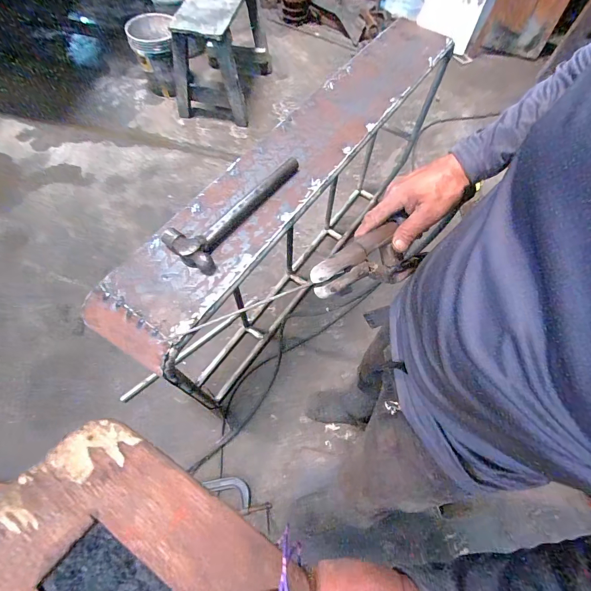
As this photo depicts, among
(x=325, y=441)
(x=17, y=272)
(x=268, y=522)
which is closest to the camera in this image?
(x=268, y=522)

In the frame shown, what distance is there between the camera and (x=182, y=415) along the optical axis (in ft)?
3.988

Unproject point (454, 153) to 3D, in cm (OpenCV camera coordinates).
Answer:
(20.0, -17.9, 40.3)

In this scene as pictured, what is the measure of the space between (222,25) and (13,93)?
1.181 m

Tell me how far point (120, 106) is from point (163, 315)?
2112 millimetres

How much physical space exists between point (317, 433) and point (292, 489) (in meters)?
0.209

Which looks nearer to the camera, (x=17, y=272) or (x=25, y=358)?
(x=25, y=358)

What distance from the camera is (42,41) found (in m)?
1.952

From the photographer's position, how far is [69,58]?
6.676ft

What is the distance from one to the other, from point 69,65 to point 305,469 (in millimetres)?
2704

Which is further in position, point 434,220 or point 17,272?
point 17,272

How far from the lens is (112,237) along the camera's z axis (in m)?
1.619

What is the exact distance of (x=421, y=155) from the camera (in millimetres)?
1929

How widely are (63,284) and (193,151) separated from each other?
999 millimetres

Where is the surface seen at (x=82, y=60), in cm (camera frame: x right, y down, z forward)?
(-138.3, -152.4, 207.4)

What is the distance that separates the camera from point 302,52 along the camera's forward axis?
232.0 centimetres

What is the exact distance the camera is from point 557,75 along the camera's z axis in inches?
14.02

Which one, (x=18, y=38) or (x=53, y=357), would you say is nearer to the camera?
(x=53, y=357)

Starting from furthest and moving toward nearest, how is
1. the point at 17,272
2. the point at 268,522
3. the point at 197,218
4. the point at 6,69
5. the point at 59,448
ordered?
the point at 6,69, the point at 17,272, the point at 268,522, the point at 197,218, the point at 59,448

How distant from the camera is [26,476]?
21.8 centimetres

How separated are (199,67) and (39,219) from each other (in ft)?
4.436

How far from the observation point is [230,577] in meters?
0.211

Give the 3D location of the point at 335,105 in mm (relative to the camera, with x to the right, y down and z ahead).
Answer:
(105, -498, 836)
